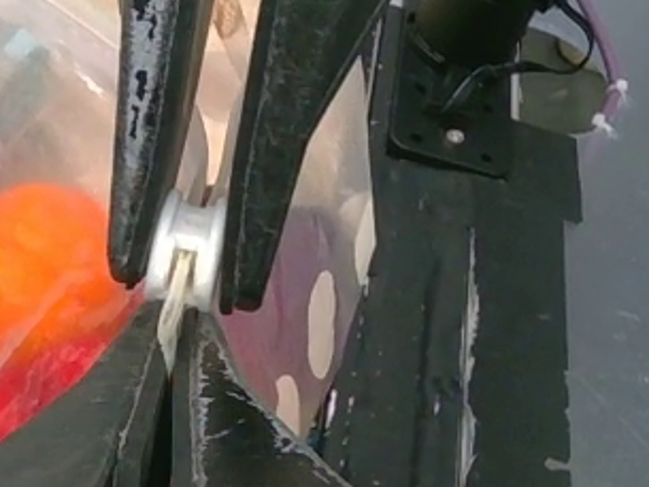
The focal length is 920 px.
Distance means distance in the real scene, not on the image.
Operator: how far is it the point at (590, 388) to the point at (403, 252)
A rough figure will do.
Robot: About 11 cm
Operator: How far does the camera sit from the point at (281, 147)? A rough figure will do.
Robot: About 11 cm
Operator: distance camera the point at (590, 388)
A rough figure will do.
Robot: About 46 cm
